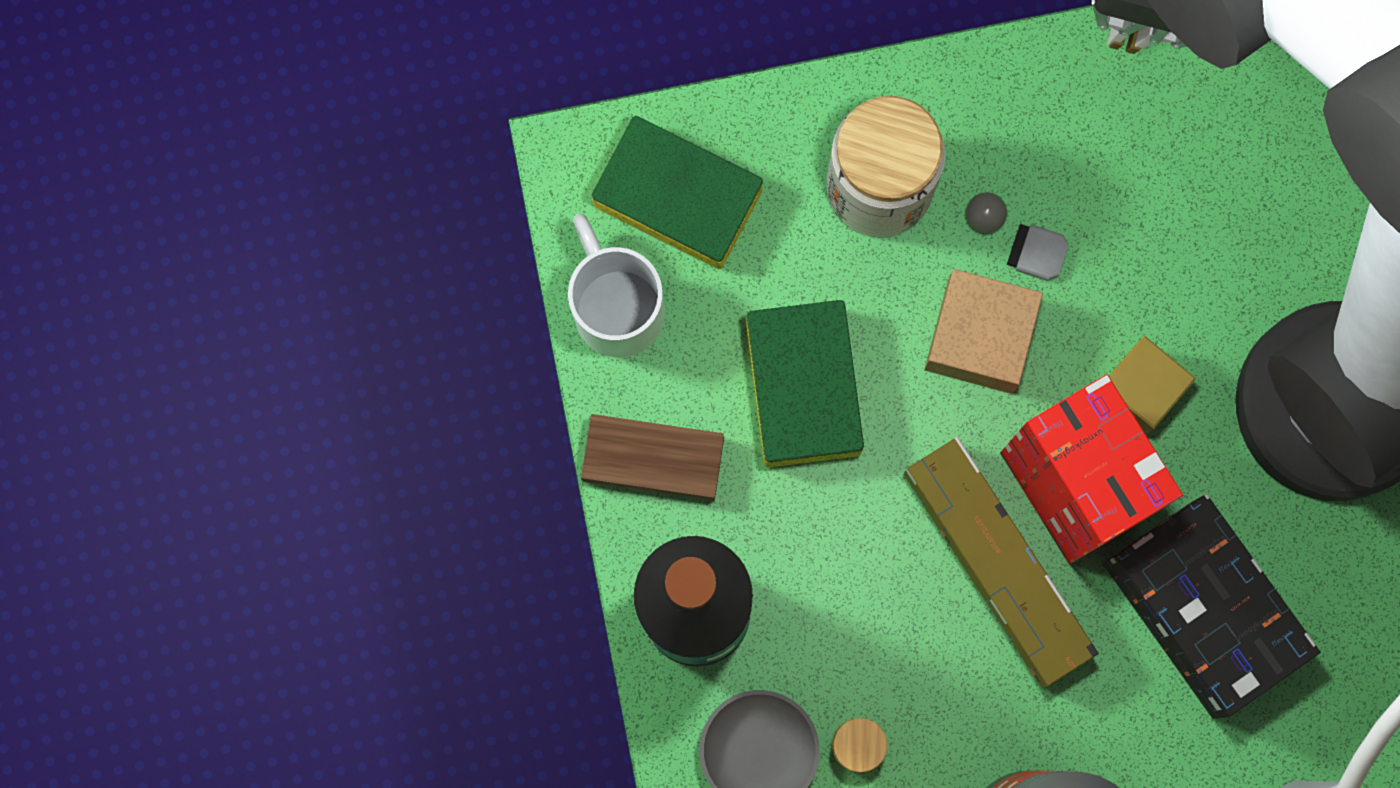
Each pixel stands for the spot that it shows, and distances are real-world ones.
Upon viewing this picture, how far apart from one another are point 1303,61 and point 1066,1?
1.418 metres

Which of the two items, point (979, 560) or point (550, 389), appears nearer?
point (979, 560)

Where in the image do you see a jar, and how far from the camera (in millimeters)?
(885, 166), 1692 millimeters

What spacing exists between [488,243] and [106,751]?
0.667 m

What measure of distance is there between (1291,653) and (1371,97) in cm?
58.3

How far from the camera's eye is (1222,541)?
170.9 cm

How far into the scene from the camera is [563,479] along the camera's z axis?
263.1cm

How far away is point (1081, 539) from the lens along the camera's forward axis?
5.478 ft

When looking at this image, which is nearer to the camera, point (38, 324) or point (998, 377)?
point (998, 377)

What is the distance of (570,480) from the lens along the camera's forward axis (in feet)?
8.632

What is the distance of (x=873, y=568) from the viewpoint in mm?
1771

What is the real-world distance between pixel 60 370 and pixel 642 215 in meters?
1.092

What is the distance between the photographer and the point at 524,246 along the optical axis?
266.9 centimetres

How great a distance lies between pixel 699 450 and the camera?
1759mm

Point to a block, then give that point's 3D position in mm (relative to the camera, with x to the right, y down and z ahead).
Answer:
[1150, 382], at (315, -8, 1741)

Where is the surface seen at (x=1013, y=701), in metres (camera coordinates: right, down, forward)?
(0.221, 0.217, 1.756)

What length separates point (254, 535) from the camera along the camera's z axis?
2.626m

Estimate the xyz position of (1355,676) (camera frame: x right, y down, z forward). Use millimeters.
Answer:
(463, 199, 1756)
